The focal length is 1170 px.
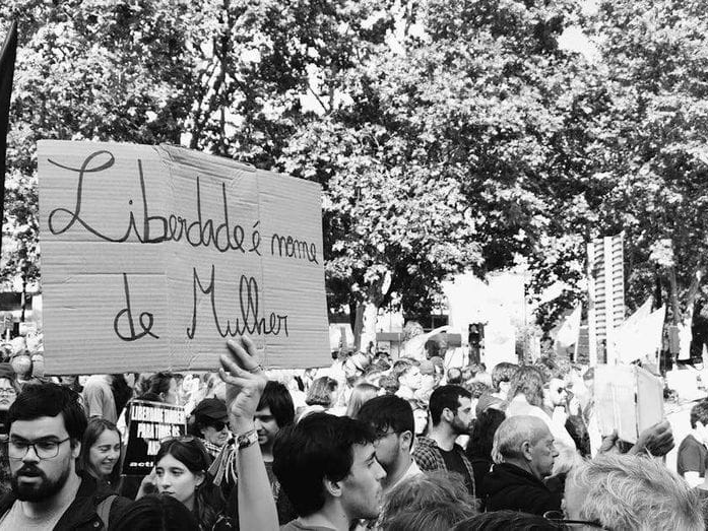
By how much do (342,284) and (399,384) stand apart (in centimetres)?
2283

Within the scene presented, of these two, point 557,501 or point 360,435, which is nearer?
point 360,435

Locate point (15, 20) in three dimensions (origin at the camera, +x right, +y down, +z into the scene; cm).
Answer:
(-157, -114, 550)

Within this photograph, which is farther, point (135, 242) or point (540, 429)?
point (540, 429)

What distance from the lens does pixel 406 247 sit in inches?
1195

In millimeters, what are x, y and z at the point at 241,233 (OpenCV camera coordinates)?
(-461, -133, 4822)

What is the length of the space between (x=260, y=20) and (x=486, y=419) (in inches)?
952

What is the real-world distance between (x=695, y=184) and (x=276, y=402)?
108ft

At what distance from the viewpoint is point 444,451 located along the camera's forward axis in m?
6.69

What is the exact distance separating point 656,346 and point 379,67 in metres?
17.7

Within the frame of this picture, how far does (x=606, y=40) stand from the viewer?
37.5 metres

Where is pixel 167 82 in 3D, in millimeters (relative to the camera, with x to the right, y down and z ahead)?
(-4817, -4716, 30449)

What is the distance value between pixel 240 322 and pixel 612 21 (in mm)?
34847

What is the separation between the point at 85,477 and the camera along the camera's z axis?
433 cm

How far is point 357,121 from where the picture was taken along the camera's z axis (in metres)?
32.8

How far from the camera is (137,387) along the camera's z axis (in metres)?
10.1

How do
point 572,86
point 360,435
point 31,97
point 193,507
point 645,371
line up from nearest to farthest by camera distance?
point 360,435
point 193,507
point 645,371
point 31,97
point 572,86

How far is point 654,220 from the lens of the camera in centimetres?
3715

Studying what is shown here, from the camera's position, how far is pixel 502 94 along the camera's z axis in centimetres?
3232

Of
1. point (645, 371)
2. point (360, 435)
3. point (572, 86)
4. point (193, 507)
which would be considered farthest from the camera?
point (572, 86)

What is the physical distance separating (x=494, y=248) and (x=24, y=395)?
3144 cm

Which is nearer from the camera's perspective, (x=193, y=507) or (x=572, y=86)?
(x=193, y=507)

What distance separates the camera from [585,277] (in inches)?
1474
